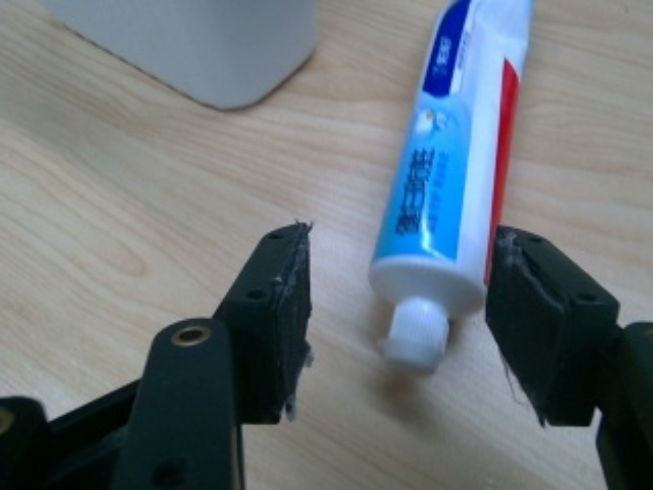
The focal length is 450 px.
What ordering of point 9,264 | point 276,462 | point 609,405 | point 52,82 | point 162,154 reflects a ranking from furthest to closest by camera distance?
1. point 52,82
2. point 162,154
3. point 9,264
4. point 276,462
5. point 609,405

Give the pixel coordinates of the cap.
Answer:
(415, 335)

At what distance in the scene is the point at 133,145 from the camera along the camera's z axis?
0.652ft

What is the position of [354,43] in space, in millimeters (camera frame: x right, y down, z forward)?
(15, -103, 226)

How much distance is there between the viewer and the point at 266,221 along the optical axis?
0.577ft

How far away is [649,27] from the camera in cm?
22.3

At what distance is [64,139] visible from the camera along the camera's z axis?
8.00 inches

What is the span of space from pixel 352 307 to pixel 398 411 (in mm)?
38

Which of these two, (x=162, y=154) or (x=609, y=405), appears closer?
(x=609, y=405)

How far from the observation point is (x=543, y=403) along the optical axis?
0.247ft

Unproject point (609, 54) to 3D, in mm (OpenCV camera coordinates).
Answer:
(144, -98, 213)

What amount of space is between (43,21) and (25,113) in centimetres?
6.8

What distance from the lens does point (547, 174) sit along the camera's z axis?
17.9cm

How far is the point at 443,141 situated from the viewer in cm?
14.1

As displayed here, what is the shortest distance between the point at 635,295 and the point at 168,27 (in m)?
0.199

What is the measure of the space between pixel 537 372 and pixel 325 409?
0.256ft

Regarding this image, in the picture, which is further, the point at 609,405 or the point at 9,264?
the point at 9,264

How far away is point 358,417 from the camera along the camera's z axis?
13.8 centimetres

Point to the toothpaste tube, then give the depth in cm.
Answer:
[458,154], 14.0 cm
